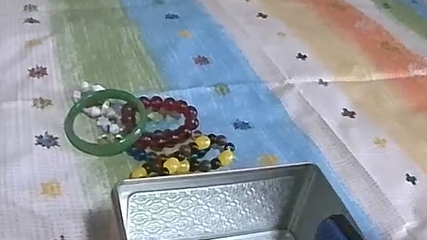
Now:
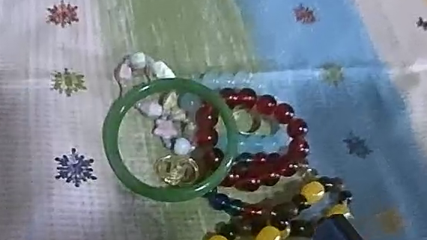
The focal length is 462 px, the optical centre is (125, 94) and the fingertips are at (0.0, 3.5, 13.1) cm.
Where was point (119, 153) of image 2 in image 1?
[74, 134]
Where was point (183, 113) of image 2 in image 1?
[114, 112]
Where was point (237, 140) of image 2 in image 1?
[150, 124]
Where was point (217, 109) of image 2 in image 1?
[136, 108]
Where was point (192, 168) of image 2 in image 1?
[121, 139]
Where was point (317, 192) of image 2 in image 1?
[205, 141]
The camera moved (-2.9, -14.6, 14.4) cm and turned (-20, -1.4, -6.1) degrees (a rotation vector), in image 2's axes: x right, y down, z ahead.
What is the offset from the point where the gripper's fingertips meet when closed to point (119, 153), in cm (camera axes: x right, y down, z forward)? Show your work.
Match in image 1: (74, 134)
Lens distortion: small
Without the rotation = (74, 134) rotated by (20, 1.4, 6.1) degrees = (89, -35)
Shift in y = -35 - 153 = -188 px
Pixels from centre = -35 - 94 = -129 px
Depth = (focal length * move down - pixels from centre * move ahead) / shift = (462 * (-14.6) - (-129) * 14.4) / (-188) = (-6745.2 - (-1857.6)) / (-188) = -4887.6 / (-188) = 26.0 cm
Right of the camera = (x - centre x) * depth / focal length = (119 - 125) * 26.0 / 462 = -0.3 cm
Down from the camera = (y - centre y) * depth / focal length = (153 - 94) * 26.0 / 462 = 3.3 cm
From the fingertips = (right, down, depth) - fingertips = (-0.3, 3.3, 26.0) - (0.0, 3.5, 13.1) = (-0.3, -0.2, 12.9) cm
Between the fingers? no
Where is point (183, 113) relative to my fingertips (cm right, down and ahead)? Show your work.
Match in image 1: (114, 112)
Lens distortion: small
Without the rotation = (114, 112) rotated by (20, 1.4, 6.1) degrees = (132, -54)
Shift in y = -54 - 113 = -167 px
Pixels from centre = -54 - 94 = -148 px
Depth = (focal length * move down - pixels from centre * move ahead) / shift = (462 * (-14.6) - (-148) * 14.4) / (-167) = (-6745.2 - (-2131.2)) / (-167) = -4614 / (-167) = 27.6 cm
Right of the camera = (x - centre x) * depth / focal length = (183 - 125) * 27.6 / 462 = 3.5 cm
Down from the camera = (y - centre y) * depth / focal length = (113 - 94) * 27.6 / 462 = 1.1 cm
From the fingertips = (right, down, depth) - fingertips = (3.5, 1.1, 27.6) - (0.0, 3.5, 13.1) = (3.5, -2.4, 14.5) cm
Between the fingers? no
